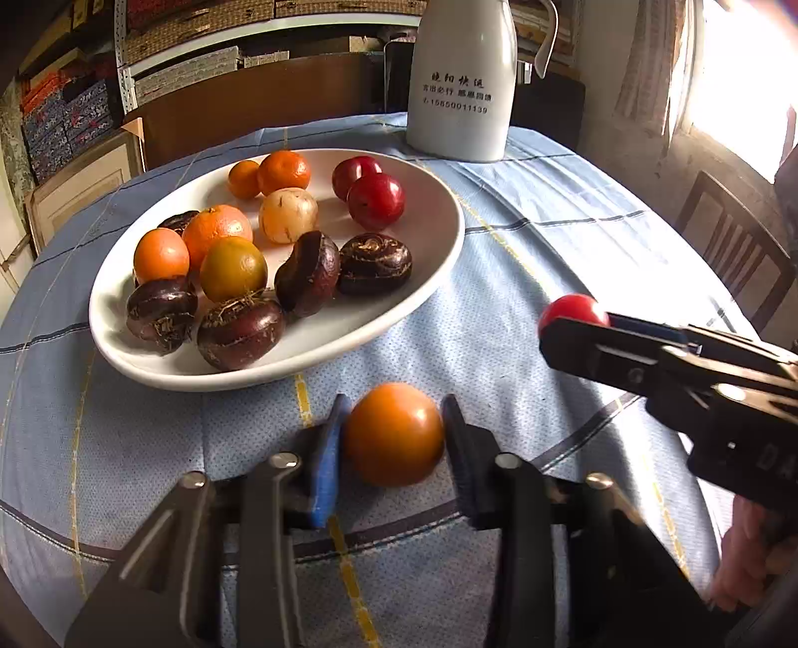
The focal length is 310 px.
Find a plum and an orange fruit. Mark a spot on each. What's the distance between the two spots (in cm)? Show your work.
Plum: pixel (574, 307), depth ~ 10.1 cm
Orange fruit: pixel (394, 434), depth ~ 9.3 cm
Gap in the image plane ~ 7.9 cm
Depth gap = 10.1 - 9.3 = 0.8 cm
Total distance = sqrt(gap in the image plane**2 + depth gap**2) = sqrt(7.9**2 + 0.8**2) = 7.9 cm
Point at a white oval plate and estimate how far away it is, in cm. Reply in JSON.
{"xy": [429, 279], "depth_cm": 12.8}
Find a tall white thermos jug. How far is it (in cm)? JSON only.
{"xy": [462, 85], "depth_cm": 26.4}
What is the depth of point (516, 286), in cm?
18.7
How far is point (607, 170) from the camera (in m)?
1.062
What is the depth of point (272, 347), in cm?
12.1
